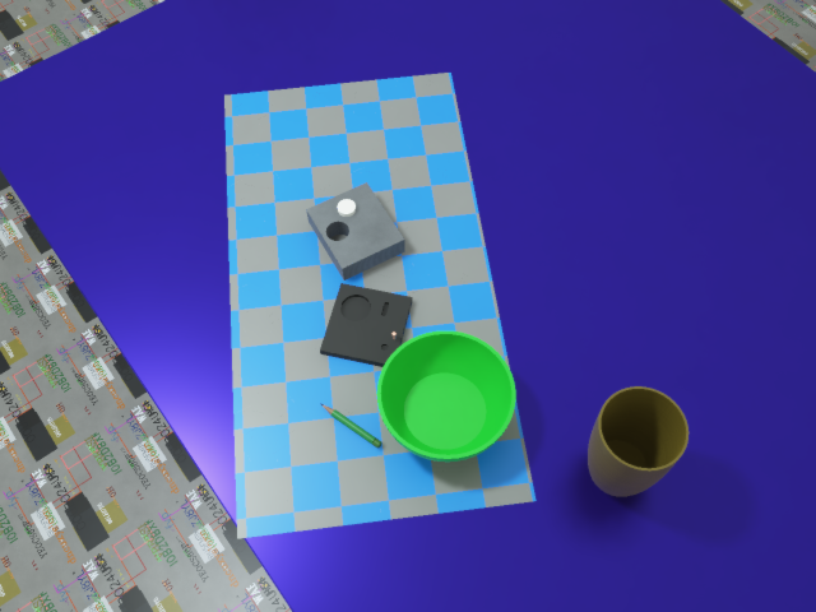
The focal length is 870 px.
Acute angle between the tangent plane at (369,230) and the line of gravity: 90°
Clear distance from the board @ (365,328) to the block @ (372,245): 10 mm
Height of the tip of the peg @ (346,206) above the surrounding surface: 7 mm
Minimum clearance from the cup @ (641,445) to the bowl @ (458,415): 90 mm
